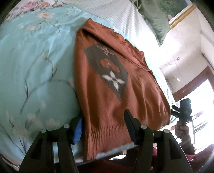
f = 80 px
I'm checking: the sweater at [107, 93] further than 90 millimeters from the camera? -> Yes.
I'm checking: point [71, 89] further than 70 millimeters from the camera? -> Yes.
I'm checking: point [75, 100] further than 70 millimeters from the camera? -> Yes.
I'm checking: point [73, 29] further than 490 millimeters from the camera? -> No.
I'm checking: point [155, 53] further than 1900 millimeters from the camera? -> No.
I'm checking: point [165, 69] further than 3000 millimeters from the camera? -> No.
